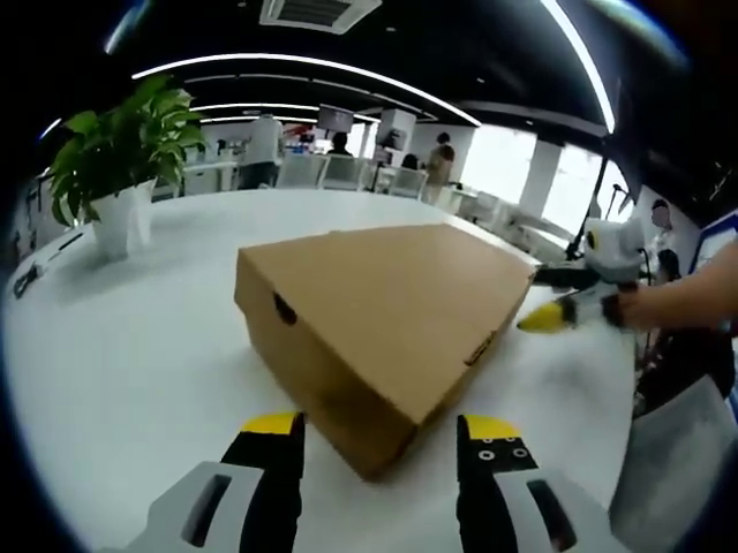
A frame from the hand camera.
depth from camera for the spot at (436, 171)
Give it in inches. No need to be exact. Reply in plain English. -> In this image, the depth of the spot at (436, 171) is roughly 115 in.
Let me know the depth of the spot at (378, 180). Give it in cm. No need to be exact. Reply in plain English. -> Measured from the camera, the spot at (378, 180) is 340 cm away.
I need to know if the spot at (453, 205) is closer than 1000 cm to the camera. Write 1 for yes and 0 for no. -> 1
